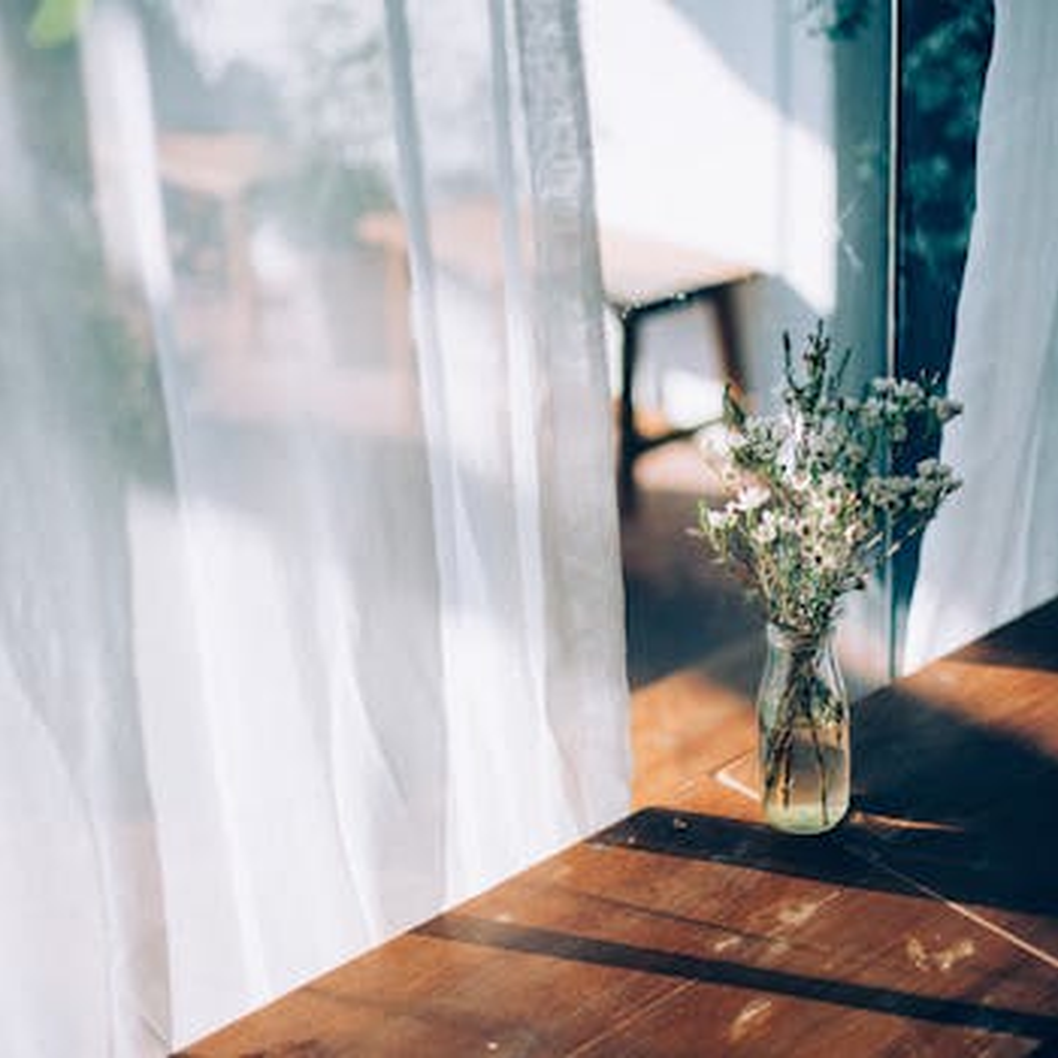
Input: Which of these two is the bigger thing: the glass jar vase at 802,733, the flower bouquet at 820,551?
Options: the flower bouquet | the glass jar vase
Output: the flower bouquet
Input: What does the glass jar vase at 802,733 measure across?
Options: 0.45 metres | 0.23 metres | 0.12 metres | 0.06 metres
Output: 0.06 metres
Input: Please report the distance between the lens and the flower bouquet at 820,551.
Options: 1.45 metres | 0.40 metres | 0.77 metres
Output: 1.45 metres
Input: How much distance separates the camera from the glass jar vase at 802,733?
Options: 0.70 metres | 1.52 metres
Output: 1.52 metres
